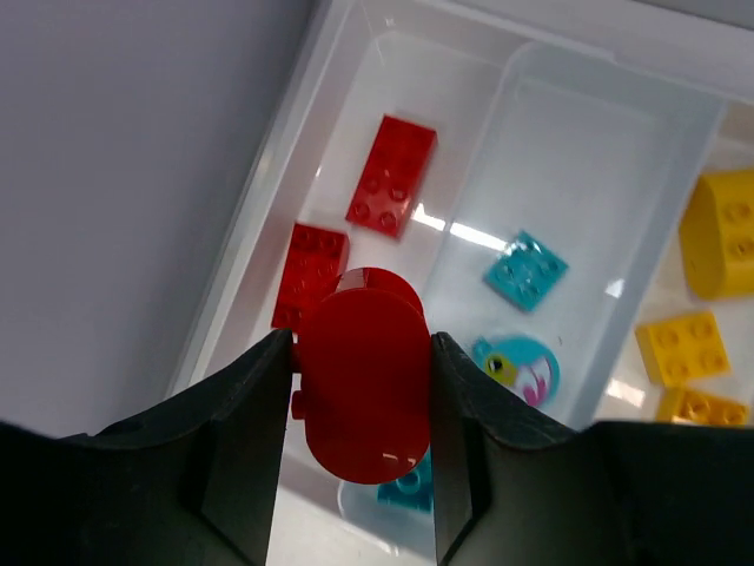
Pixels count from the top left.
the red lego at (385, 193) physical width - 3 cm.
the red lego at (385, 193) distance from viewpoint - 26 cm.
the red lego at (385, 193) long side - 6 cm.
